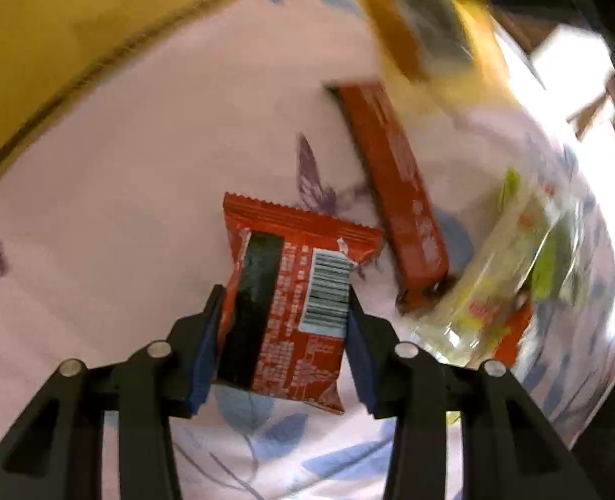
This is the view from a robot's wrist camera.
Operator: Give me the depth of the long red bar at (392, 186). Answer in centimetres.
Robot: 12.9 centimeters
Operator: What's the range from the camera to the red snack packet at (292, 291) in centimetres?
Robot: 10.0 centimeters
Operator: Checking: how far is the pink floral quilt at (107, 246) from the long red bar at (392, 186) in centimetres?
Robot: 12.4 centimeters
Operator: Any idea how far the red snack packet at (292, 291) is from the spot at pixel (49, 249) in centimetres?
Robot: 10.8 centimeters
